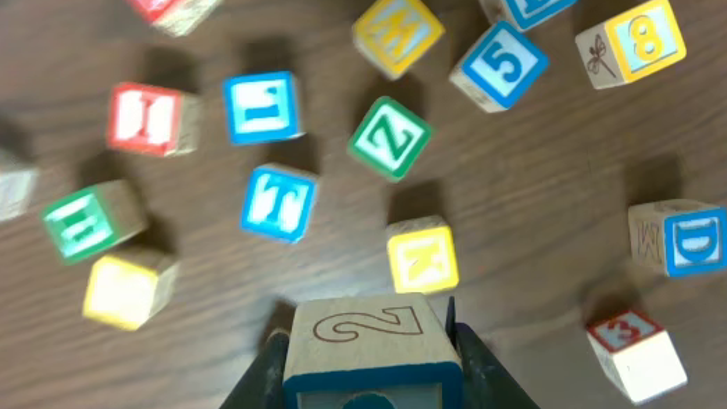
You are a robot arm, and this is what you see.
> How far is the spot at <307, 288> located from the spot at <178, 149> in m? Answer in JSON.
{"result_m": 0.101}
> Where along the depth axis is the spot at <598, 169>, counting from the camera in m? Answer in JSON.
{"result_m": 0.244}
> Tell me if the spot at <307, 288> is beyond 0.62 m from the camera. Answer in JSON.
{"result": false}
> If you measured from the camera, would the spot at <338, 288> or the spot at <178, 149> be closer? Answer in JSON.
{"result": "spot at <178, 149>"}
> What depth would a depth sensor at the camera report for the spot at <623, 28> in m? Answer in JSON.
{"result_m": 0.204}
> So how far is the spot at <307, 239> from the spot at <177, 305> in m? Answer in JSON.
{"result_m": 0.085}
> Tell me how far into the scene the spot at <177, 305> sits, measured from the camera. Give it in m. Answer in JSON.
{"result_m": 0.256}
